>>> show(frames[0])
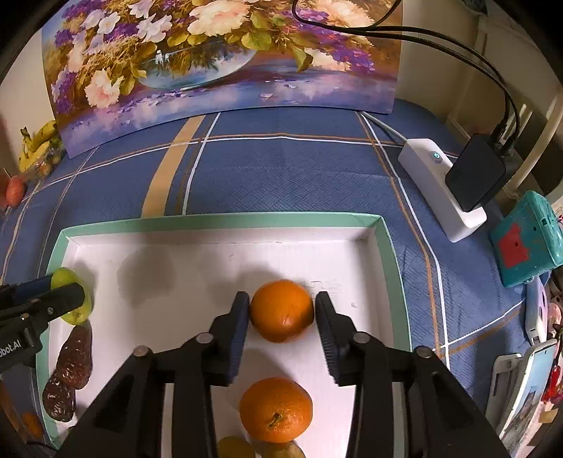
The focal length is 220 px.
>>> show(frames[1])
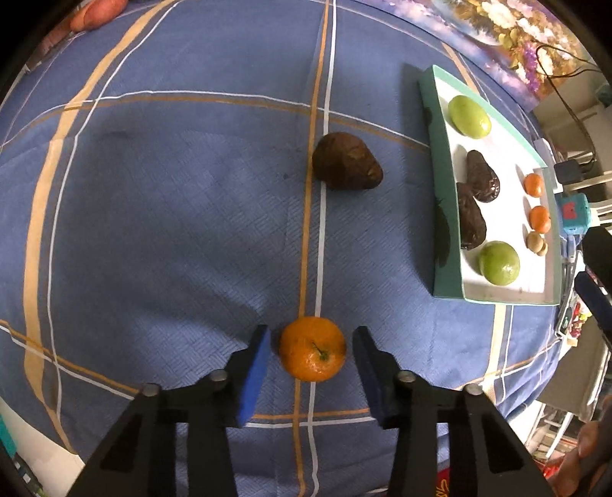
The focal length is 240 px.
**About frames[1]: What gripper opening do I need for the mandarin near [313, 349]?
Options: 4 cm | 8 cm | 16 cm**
4 cm

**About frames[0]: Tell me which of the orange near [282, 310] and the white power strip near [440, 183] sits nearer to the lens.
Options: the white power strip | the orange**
the orange

